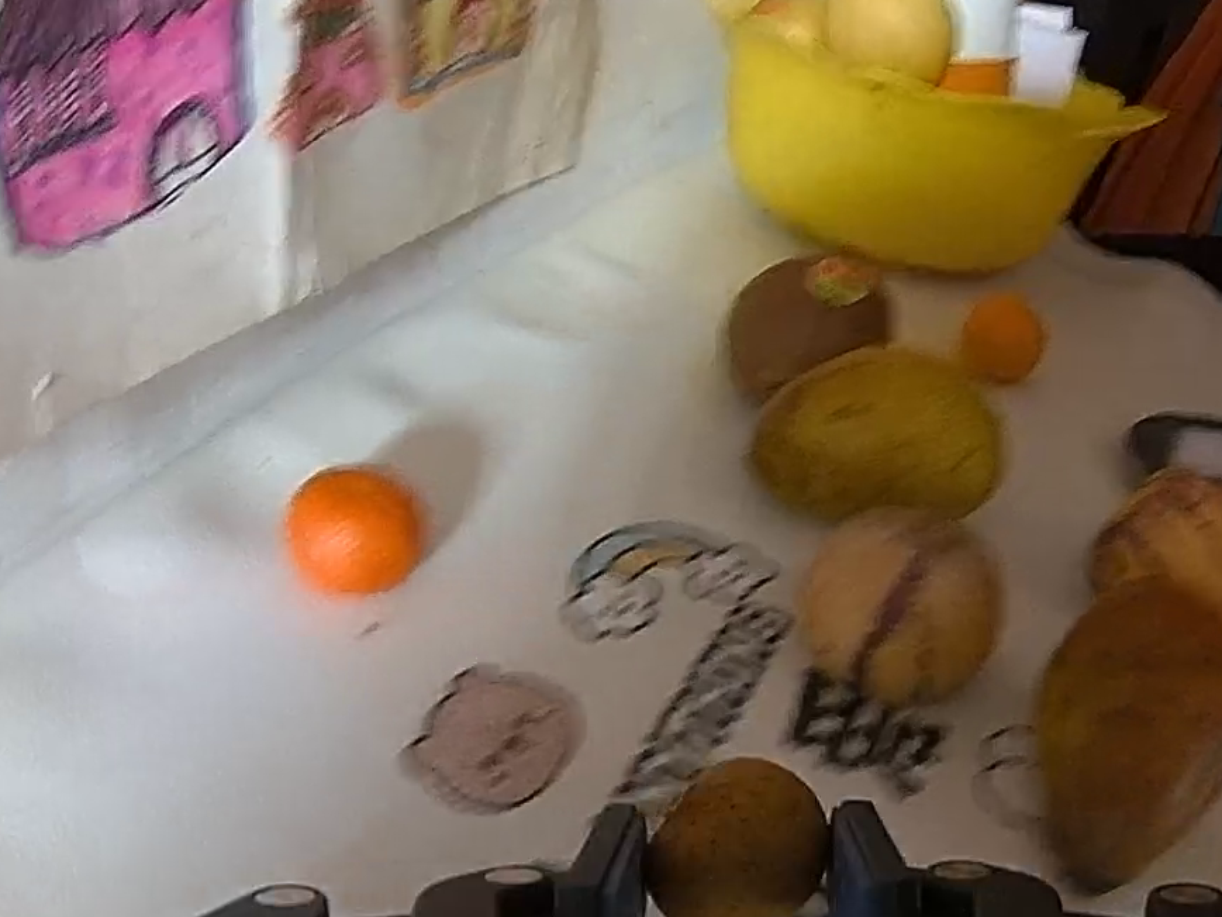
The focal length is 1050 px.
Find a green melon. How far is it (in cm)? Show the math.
Location: (877, 454)
Endpoints: (751, 436), (1002, 430)
Size in pixels = √((1002 − 751)² + (436 − 430)²) = 251 px
True size ≈ 7.0 cm
Distance from the camera = focal length × true size / size in pixels = 1050 × 7.0 / 251 = 29.3 cm
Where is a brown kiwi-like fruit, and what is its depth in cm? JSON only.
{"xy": [811, 320], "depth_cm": 31.5}
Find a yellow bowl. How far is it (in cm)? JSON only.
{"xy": [910, 179], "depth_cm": 40.7}
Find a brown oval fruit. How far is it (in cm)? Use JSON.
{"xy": [1142, 728], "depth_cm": 20.4}
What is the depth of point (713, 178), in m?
0.499
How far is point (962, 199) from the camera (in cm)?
41.4
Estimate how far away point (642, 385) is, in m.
0.339
